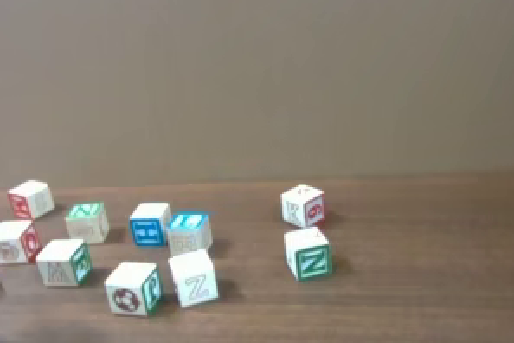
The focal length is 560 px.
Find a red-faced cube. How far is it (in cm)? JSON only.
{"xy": [12, 238], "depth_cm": 50.0}
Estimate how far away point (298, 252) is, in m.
0.449
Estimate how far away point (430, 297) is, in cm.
42.2
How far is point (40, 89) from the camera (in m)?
0.625
